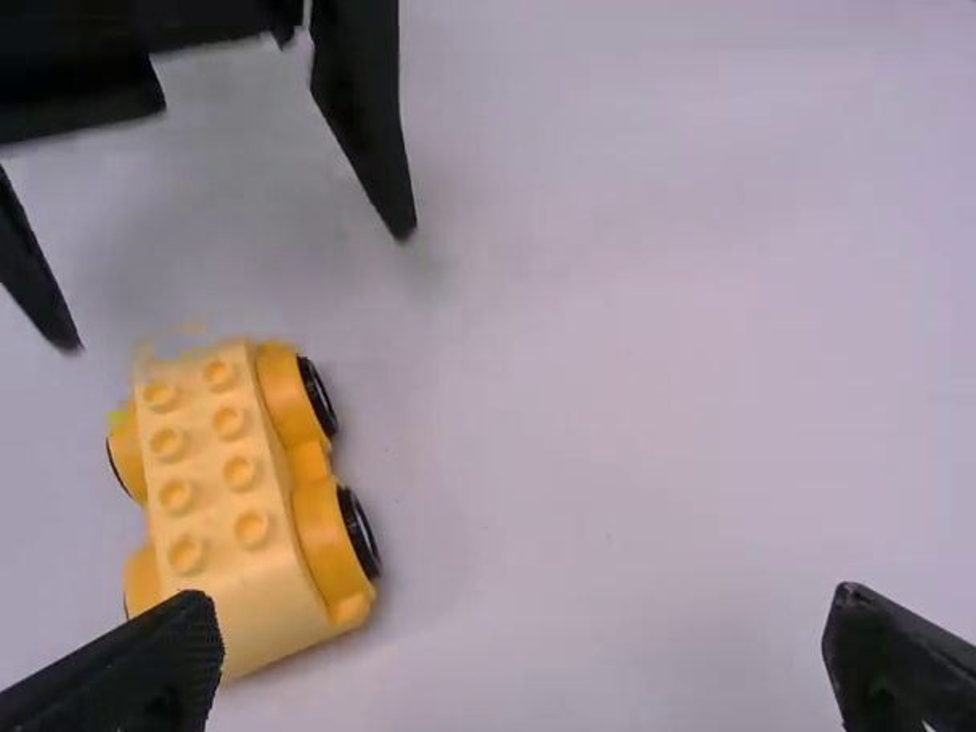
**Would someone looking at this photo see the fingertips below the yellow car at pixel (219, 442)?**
Yes

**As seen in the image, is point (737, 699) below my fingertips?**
Yes

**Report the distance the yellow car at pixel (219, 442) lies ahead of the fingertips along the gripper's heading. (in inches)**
Approximately 2.7 inches

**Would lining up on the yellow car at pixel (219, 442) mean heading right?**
No

